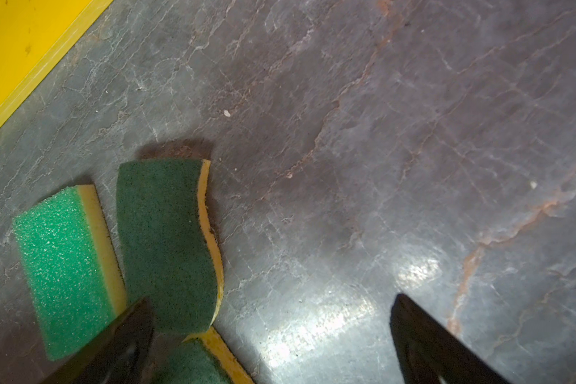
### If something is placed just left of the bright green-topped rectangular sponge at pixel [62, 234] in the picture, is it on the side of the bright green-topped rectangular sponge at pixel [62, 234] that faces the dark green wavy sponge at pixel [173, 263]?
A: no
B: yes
A

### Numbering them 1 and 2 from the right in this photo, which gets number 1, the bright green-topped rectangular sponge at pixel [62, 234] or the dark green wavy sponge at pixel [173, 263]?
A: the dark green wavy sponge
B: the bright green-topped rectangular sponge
A

